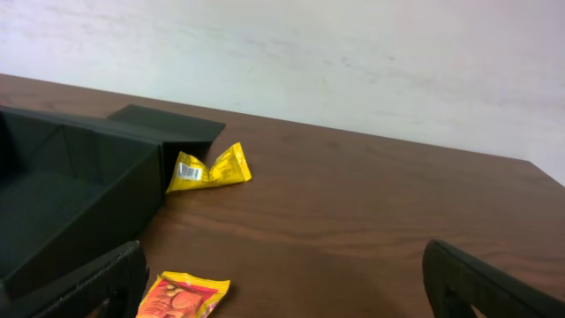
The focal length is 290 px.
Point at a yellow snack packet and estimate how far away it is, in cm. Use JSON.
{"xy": [228, 172], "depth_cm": 38.7}
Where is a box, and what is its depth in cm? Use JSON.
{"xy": [86, 166], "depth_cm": 34.3}
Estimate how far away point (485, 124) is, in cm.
59.5
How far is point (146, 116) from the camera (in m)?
0.537
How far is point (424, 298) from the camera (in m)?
0.289
